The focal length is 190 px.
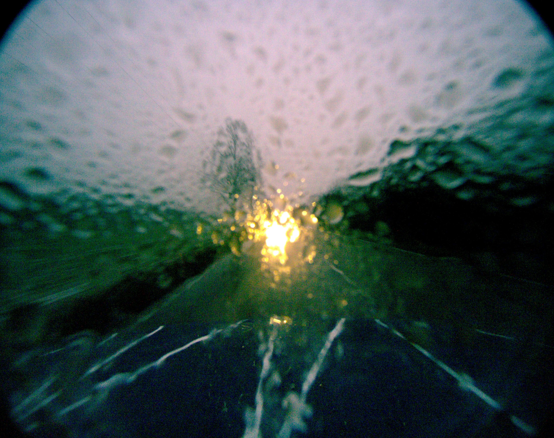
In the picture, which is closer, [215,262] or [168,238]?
[215,262]

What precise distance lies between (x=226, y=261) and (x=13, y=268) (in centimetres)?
1714

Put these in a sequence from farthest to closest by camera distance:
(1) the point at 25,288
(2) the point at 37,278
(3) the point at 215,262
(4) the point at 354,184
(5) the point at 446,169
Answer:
(4) the point at 354,184
(5) the point at 446,169
(2) the point at 37,278
(1) the point at 25,288
(3) the point at 215,262

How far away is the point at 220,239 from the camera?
26.7 metres

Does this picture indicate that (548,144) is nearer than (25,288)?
No

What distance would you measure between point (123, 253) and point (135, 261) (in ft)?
21.8

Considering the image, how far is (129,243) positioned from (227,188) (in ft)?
54.0

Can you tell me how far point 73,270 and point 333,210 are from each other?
33.1 metres

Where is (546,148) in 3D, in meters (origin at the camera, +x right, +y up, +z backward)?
(13.76, 3.74, -9.99)

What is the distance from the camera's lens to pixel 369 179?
29160mm

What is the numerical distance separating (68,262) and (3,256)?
9.82 metres

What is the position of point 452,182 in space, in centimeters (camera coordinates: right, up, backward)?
(1323, 291, -1474)

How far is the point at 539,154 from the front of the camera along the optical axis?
1018 centimetres

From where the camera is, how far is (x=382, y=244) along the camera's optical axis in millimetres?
11306

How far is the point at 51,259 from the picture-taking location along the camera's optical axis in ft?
53.7

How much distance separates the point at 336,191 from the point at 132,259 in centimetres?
3163

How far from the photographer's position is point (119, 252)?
1922 cm

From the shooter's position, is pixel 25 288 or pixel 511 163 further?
pixel 511 163

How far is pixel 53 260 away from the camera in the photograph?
15.9 m

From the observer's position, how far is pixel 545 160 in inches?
390

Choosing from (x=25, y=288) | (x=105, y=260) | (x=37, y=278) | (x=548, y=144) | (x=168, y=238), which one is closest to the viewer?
(x=25, y=288)

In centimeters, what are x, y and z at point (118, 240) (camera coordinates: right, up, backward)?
(-2635, -314, -3220)

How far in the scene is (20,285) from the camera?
9.73m
